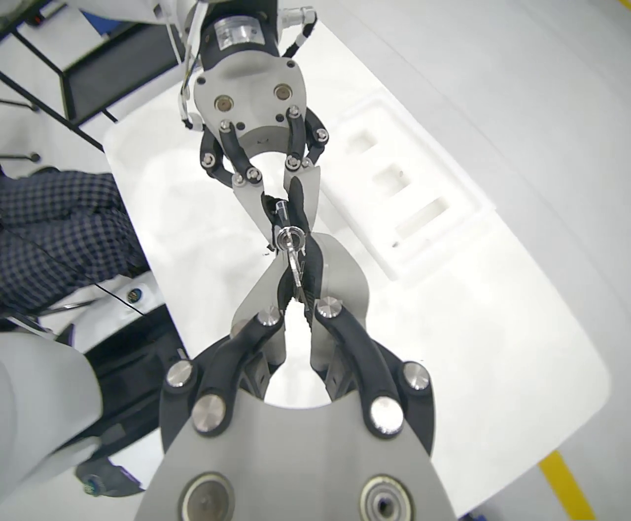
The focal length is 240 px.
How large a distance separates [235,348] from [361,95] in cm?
55.7

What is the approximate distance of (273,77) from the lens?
15.1 cm

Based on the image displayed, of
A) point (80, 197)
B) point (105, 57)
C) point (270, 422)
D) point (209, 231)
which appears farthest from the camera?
point (105, 57)

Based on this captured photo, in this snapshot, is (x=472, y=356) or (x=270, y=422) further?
(x=472, y=356)

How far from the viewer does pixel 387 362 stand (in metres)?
0.07

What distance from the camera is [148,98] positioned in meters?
1.28

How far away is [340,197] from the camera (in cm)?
41.4

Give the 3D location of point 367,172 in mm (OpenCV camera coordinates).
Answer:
(109, -142, 419)

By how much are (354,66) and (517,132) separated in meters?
1.08

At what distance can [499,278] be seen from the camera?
38.2 cm

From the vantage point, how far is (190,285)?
43.9 centimetres

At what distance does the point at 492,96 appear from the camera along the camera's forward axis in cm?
109.9

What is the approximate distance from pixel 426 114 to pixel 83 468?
6.195ft

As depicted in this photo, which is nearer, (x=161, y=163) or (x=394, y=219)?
(x=394, y=219)

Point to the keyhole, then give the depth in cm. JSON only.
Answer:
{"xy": [289, 236], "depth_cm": 14.3}

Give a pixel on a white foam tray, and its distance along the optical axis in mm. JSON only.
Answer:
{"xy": [409, 197], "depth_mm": 397}

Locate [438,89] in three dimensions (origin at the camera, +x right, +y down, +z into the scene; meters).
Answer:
(0.678, -0.829, 1.138)

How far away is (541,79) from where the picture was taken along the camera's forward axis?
1087mm

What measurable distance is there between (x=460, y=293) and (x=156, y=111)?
74.5 cm
